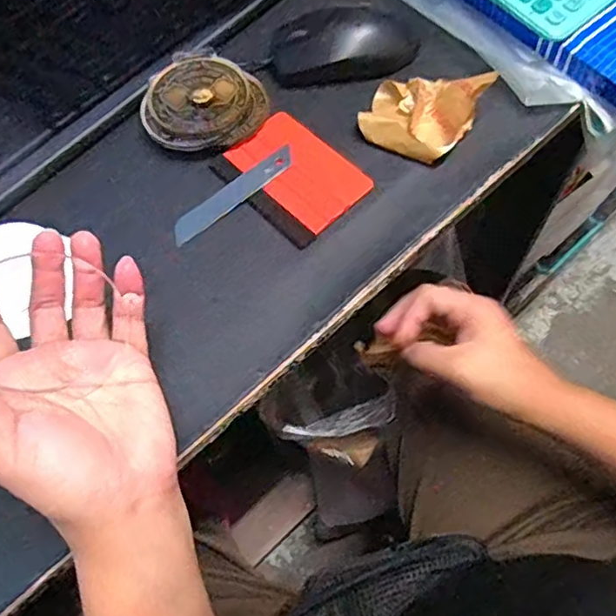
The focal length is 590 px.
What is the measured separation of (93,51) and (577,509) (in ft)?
1.681

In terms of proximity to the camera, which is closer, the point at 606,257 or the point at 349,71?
the point at 349,71

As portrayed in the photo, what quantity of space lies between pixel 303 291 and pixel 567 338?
842 mm

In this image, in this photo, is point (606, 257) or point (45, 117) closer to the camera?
point (45, 117)

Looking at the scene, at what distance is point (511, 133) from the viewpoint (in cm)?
42.8

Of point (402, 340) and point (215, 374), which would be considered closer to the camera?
point (215, 374)

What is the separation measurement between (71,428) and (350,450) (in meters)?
0.361

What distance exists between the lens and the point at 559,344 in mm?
1075

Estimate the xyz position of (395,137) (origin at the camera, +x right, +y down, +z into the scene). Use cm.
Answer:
(6.2, -12.1, 41.7)

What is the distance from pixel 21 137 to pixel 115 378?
0.794 ft

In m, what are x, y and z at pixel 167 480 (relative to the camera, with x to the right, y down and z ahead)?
(-0.067, 0.082, 0.282)

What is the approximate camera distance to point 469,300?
41.2 cm

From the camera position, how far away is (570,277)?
1.109m

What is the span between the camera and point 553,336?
3.536 ft

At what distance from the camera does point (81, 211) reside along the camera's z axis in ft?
1.353

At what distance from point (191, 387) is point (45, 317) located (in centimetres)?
9.4

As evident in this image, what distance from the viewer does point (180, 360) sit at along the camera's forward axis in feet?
1.204

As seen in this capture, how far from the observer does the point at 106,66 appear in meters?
0.451

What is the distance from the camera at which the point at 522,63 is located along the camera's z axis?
44.3 centimetres

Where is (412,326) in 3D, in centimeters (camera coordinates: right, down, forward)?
(7.6, 1.4, 42.9)

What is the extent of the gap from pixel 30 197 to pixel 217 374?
19.4 centimetres

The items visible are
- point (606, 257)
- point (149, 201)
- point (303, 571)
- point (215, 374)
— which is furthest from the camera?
point (606, 257)

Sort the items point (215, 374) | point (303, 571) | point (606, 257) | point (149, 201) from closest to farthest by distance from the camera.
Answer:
point (215, 374), point (149, 201), point (303, 571), point (606, 257)
